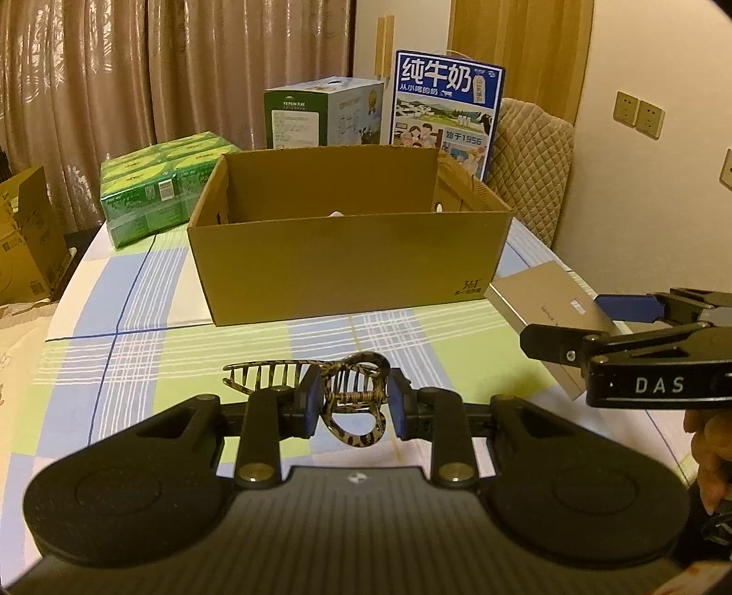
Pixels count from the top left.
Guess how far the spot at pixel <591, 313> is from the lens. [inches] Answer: 7.8 in
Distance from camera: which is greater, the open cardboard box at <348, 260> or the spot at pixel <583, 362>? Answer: the open cardboard box at <348, 260>
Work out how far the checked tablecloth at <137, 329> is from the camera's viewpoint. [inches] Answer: 13.7 in
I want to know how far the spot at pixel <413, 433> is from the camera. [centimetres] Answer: 9.8 cm
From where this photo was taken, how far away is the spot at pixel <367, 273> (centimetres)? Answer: 35.2 cm
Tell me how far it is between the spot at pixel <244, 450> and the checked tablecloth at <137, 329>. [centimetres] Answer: 36.7 cm
